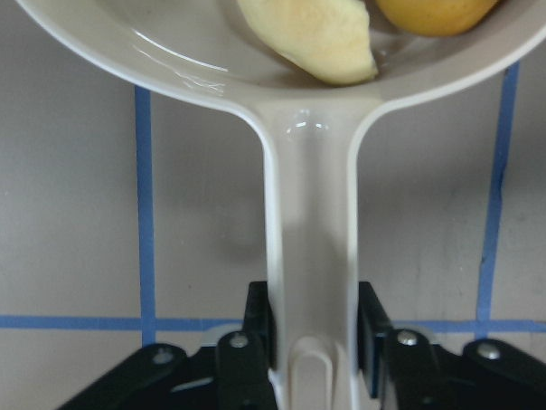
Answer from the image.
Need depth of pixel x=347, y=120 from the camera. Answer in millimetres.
140 millimetres
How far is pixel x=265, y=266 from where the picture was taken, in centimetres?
29.7 centimetres
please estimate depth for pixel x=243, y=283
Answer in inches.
11.7 inches
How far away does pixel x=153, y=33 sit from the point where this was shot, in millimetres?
165 millimetres
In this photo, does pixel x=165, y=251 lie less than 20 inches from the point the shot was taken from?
yep
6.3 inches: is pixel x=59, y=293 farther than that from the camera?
yep
